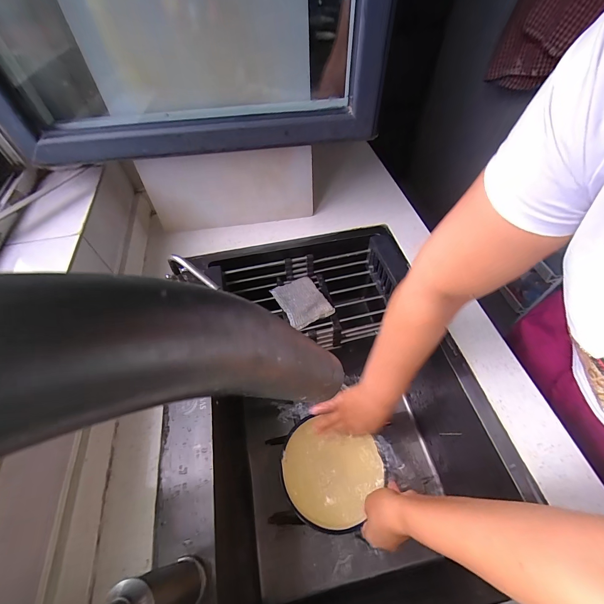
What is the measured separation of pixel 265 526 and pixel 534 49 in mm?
1478

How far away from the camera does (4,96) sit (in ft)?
1.34

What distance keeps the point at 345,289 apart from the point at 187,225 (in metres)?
0.37

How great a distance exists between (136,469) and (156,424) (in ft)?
0.18

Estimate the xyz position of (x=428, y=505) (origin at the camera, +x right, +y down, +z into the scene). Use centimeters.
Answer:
(15.0, 24.2, 35.8)

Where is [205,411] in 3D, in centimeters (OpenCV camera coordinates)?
(-13.7, 15.6, 43.0)

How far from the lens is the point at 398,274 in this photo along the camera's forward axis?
0.57m

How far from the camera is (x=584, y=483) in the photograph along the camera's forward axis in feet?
1.19

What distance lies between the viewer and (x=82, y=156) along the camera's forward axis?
18.33 inches

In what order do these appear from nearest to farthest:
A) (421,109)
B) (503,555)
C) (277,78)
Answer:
(503,555), (277,78), (421,109)

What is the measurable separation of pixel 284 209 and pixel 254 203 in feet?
0.23

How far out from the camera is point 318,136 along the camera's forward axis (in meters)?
0.48

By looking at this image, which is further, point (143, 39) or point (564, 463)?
point (143, 39)

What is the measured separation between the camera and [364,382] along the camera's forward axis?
474mm

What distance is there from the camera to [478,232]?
0.961ft

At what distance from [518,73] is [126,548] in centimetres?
150.8

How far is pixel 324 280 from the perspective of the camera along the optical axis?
67.3cm

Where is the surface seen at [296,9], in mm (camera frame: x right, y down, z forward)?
(-13, -713, 733)

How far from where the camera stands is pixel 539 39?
0.93 metres

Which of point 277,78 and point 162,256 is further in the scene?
point 277,78

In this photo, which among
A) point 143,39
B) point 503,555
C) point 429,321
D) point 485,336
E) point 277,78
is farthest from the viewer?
point 277,78

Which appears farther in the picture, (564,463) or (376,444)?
(376,444)

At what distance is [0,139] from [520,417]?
0.90 m
